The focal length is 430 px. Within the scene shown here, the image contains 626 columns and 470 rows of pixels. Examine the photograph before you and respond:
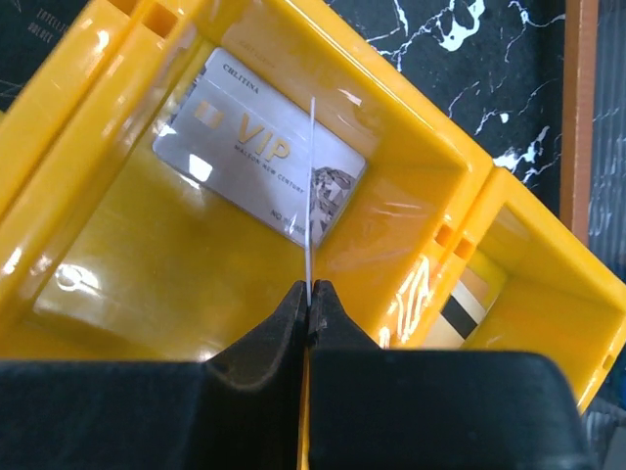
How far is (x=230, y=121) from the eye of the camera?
185mm

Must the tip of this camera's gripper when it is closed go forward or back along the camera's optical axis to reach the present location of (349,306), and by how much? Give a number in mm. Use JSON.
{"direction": "forward", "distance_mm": 23}

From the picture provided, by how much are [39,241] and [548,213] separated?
18.3 cm

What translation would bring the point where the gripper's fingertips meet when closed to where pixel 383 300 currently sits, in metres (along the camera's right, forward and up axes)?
(0.027, 0.005, -0.005)

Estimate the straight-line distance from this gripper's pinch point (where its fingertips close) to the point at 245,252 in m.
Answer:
0.063

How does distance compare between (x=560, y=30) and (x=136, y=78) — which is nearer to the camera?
(x=136, y=78)

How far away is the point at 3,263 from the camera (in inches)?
4.50

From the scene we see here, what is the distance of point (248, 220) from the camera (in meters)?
0.201

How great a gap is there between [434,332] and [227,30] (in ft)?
0.615

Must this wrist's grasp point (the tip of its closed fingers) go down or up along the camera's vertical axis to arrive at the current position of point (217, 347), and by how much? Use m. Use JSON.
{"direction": "down", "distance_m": 0.035}

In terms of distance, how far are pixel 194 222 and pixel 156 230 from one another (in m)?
0.016

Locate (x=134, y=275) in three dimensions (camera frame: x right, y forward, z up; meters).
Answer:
(-0.078, 0.189, -0.018)

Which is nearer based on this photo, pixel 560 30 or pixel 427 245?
pixel 427 245

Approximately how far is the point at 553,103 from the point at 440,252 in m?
0.167

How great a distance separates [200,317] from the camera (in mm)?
202

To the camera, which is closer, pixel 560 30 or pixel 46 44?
pixel 46 44

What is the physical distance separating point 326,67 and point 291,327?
0.094 meters

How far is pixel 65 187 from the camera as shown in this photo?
0.380ft

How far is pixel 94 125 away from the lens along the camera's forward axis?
4.52 inches

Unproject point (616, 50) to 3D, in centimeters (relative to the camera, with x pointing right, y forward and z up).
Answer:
(19.4, 26.0, 11.8)

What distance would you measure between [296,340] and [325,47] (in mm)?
94

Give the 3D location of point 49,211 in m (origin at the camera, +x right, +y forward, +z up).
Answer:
(-0.070, 0.116, 0.006)

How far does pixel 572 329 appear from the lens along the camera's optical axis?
0.210 m

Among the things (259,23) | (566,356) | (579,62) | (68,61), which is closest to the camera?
(68,61)

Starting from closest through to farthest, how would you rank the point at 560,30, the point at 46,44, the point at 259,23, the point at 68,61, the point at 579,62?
the point at 68,61
the point at 259,23
the point at 46,44
the point at 579,62
the point at 560,30

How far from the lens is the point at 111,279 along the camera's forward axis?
186 millimetres

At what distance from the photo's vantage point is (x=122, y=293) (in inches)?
7.42
